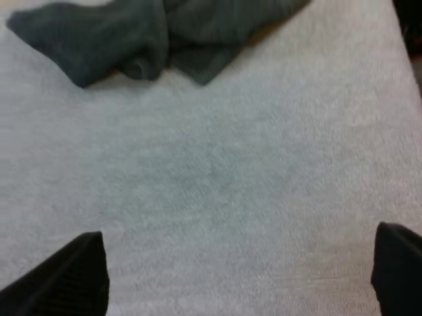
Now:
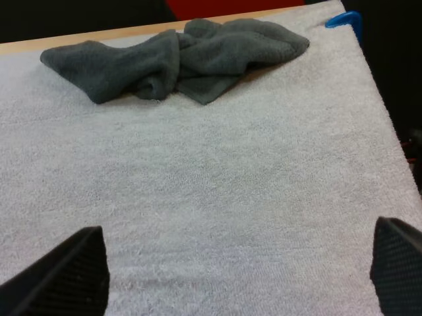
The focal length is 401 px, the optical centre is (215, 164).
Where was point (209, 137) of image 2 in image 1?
[213, 133]
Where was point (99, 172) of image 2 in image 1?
[101, 185]
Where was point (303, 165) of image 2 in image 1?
[321, 170]
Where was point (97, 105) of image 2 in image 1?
[83, 89]
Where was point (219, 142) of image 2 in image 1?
[226, 140]
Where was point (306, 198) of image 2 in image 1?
[326, 215]
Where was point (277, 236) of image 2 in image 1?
[296, 264]
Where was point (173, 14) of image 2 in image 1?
out of view
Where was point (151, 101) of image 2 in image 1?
[143, 82]
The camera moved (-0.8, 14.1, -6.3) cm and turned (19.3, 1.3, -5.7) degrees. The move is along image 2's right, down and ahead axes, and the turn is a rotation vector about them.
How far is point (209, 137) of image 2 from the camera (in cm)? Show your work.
Match in image 1: (213, 133)
Lens distortion: small
Without the rotation = (213, 133) rotated by (-19.3, -1.3, 5.7) degrees = (200, 270)
Parallax in y = 270 − 137 = 133 px
Pixels from centre = 270 − 164 = 106 px
Depth = (focal length × move down − pixels from centre × move ahead) / parallax = (401 × 14.1 − 106 × (-6.3)) / 133 = (5654.1 − (-667.8)) / 133 = 6321.9 / 133 = 47.5 cm
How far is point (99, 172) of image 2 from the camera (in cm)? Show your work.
Match in image 1: (101, 185)
Lens distortion: small
Without the rotation = (101, 185) rotated by (-19.3, -1.3, 5.7) degrees = (73, 315)
Parallax in y = 315 − 172 = 143 px
Pixels from centre = 315 − 164 = 151 px
Depth = (focal length × move down − pixels from centre × move ahead) / parallax = (401 × 14.1 − 151 × (-6.3)) / 143 = (5654.1 − (-951.3)) / 143 = 6605.4 / 143 = 46.2 cm
